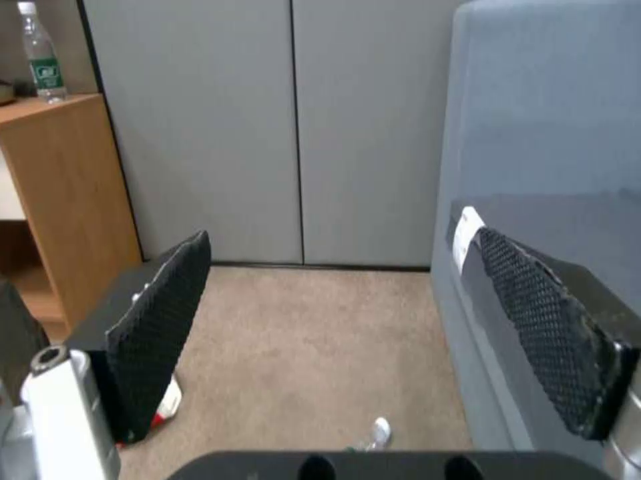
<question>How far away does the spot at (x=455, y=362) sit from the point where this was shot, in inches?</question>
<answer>28.0</answer>
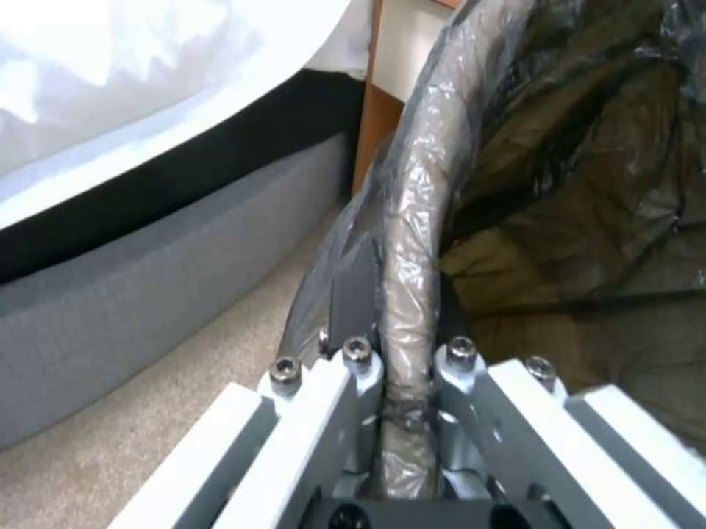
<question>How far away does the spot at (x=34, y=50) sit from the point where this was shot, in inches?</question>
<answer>11.7</answer>
